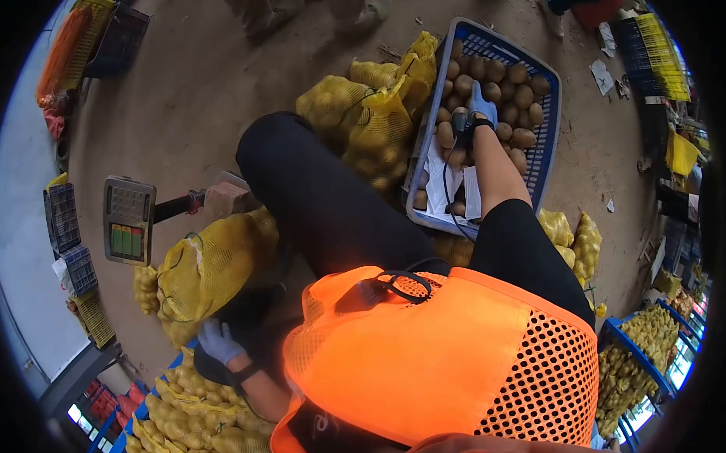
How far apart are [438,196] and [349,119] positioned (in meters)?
0.300

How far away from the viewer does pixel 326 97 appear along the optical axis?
566 mm

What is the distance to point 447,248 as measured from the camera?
2.286 feet

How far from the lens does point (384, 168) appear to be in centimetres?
58.3

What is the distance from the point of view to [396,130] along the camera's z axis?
1.804 feet

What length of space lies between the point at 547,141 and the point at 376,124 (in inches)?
17.98

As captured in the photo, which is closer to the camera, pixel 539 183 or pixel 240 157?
pixel 240 157

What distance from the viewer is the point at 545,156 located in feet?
1.521

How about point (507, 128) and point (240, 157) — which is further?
point (507, 128)

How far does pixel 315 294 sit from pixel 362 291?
0.336 ft

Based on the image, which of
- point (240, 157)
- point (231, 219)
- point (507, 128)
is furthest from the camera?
point (507, 128)

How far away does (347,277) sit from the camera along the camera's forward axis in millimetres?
361

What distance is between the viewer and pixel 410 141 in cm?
56.3

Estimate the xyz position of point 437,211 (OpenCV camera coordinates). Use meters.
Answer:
(0.184, -0.038, 0.573)

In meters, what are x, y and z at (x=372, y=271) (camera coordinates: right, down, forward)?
(0.015, 0.067, 0.351)

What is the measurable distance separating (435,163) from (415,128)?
0.100 metres

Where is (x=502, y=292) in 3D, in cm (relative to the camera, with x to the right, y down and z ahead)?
(10.3, 4.9, 15.0)

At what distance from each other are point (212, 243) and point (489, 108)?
66.9cm

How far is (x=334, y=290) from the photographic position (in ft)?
1.206

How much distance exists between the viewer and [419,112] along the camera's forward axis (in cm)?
53.8

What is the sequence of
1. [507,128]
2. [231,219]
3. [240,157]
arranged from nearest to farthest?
1. [240,157]
2. [231,219]
3. [507,128]

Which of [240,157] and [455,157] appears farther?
[455,157]

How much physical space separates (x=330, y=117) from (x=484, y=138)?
387 mm
